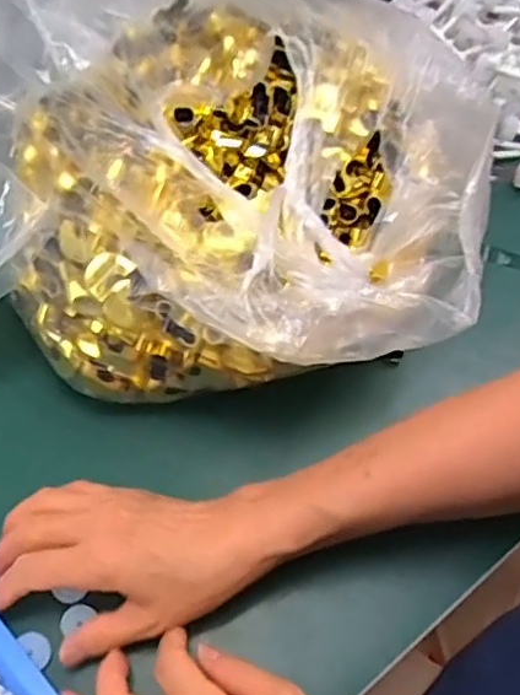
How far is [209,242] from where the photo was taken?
0.423 meters

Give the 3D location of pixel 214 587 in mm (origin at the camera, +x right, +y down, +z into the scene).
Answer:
(-24, 125, 360)

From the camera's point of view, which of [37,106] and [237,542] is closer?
[237,542]

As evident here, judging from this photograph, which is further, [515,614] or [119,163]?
[515,614]

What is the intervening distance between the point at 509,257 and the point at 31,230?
1.110 feet

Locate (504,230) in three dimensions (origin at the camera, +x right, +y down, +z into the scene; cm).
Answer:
(17.7, -8.3, 54.8)

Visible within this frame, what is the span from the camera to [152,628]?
0.358 metres

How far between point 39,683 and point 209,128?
336 millimetres

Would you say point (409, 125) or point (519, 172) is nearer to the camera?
point (409, 125)

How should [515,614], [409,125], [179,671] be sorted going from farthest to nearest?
1. [515,614]
2. [409,125]
3. [179,671]

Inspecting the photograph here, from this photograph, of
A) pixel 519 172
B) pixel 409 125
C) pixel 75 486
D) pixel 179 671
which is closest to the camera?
pixel 179 671

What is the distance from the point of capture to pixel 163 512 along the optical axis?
377 mm

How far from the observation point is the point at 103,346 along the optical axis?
1.356 ft

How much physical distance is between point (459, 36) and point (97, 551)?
1.641 ft

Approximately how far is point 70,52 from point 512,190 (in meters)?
0.337

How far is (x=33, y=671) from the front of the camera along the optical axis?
0.355 m

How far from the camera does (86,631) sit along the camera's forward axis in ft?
1.199

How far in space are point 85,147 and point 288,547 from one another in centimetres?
24.4

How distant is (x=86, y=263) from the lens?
400 mm

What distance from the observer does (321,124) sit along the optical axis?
1.503 feet

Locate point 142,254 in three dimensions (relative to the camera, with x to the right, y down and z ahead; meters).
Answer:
(-0.064, -0.049, 0.394)

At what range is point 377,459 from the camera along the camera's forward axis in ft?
1.237

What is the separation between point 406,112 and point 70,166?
19.6 centimetres
